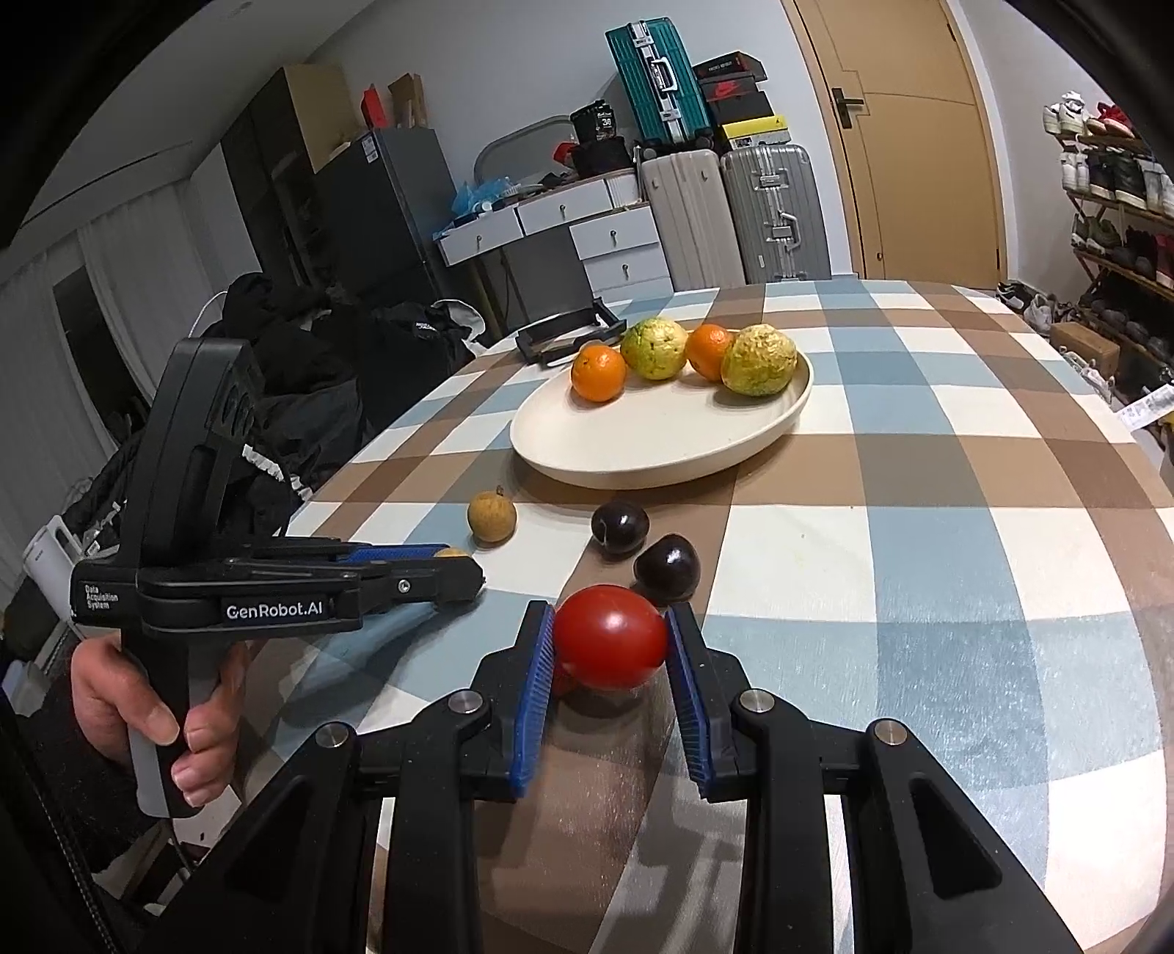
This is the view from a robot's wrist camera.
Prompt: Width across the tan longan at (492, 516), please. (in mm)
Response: roughly 28mm

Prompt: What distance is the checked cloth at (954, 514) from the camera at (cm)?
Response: Close to 16.8cm.

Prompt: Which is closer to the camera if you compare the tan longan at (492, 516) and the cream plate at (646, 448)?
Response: That would be the tan longan.

